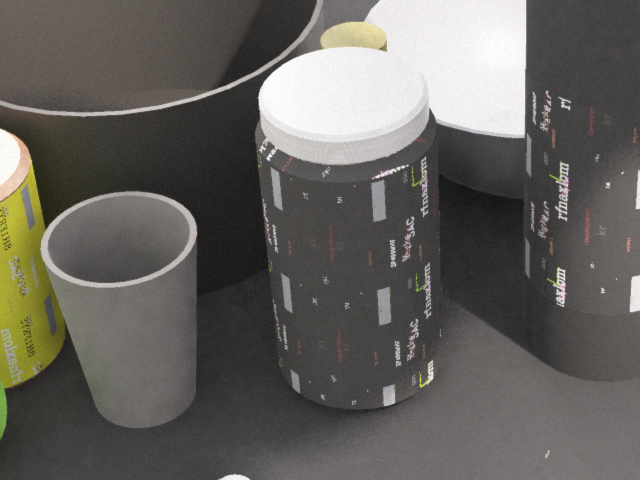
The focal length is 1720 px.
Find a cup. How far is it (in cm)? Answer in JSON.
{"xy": [133, 317], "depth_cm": 73.4}
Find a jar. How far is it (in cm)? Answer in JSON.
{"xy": [352, 225], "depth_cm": 71.2}
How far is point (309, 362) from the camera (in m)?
0.77
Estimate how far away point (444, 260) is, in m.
0.87
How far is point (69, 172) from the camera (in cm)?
80.5
